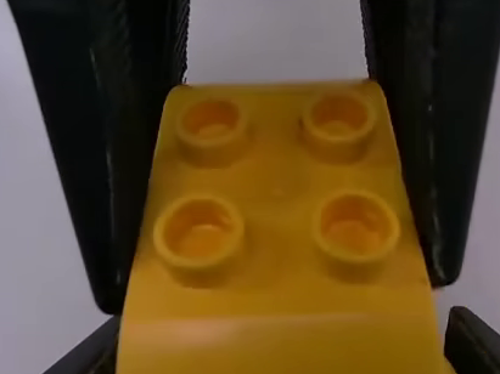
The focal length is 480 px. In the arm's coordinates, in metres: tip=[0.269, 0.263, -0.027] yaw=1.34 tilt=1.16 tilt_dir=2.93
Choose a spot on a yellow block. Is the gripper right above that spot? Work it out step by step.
Yellow block: at (280, 317)
Going straight down, the gripper lands at: (294, 339)
Offset right in the image ≈ 0.001 m
Offset up in the image ≈ -0.015 m (measured parallel to the ground, though from here the point appears above the landing spot)
Image right, in the arm's axes = (cos(yaw), sin(yaw)) = (cos(1.34), sin(1.34)) = (0.229, 0.973)
Image up, in the arm's axes = (-sin(yaw), cos(yaw)) = (-0.973, 0.229)
Move = offset right * image right + offset up * image up = 0.001 * (0.229, 0.973) + (-0.015) * (-0.973, 0.229) = (0.015, -0.002) m
New position = tip + move = (0.269, 0.263) + (0.015, -0.002) = (0.284, 0.261) m
Length of the move = sqrt(0.015^2 + (-0.002)^2) = 0.015 m
Lined up (within 0.02 m)? 0.015 < 0.02, so yes
